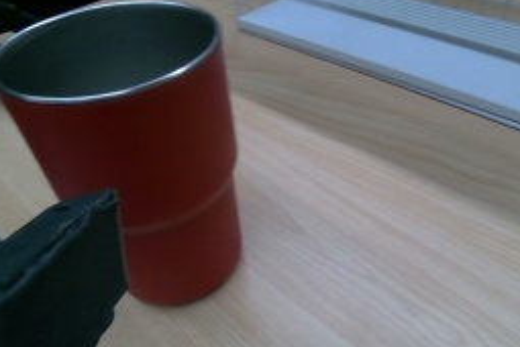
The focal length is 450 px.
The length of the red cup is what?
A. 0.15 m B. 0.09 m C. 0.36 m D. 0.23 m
A.
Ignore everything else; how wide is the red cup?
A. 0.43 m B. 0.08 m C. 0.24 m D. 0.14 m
B.
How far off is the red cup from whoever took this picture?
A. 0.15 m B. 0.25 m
A.
